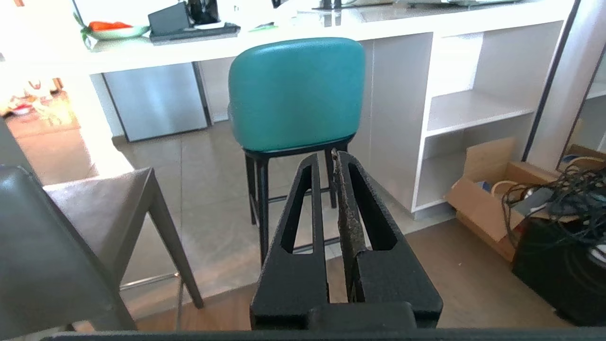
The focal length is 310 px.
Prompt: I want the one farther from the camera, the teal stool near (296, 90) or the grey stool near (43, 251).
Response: The teal stool

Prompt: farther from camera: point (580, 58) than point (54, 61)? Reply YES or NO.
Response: YES

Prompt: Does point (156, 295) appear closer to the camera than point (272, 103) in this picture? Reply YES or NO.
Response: NO

